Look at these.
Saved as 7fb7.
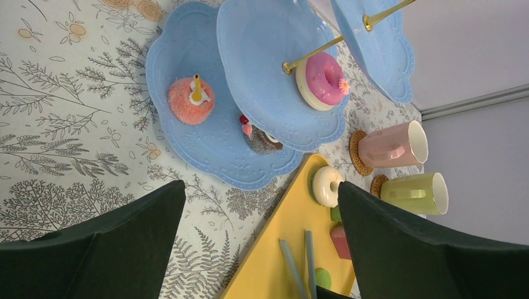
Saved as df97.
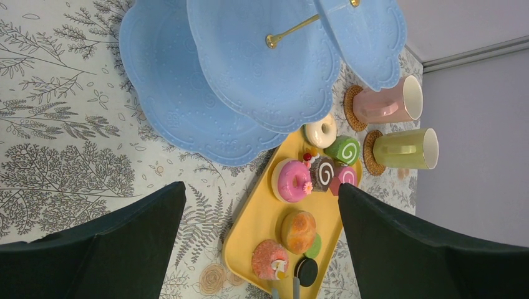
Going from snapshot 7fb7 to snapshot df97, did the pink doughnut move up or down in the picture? Down
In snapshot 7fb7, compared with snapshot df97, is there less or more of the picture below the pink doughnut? More
